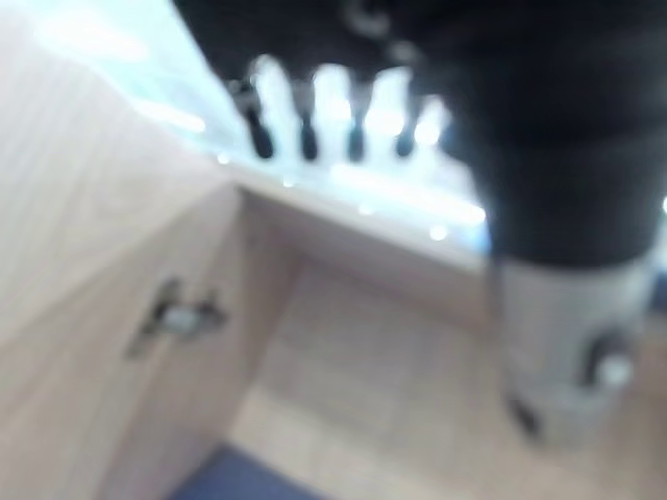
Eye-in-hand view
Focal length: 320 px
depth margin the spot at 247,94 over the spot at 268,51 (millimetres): 24
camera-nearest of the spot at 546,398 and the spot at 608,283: spot at 608,283
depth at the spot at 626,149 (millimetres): 67
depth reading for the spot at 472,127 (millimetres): 75
